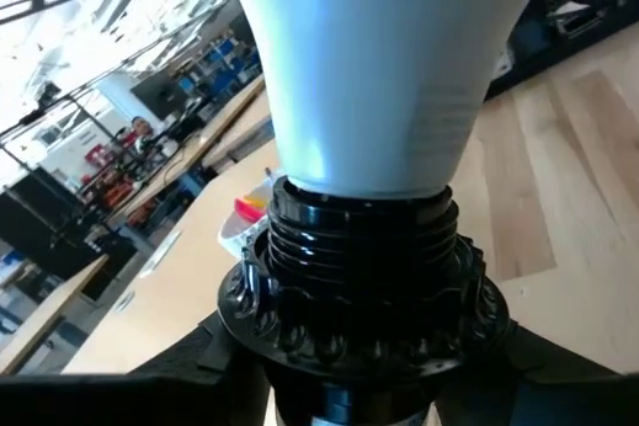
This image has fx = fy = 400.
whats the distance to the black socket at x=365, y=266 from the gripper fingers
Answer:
1.7 in
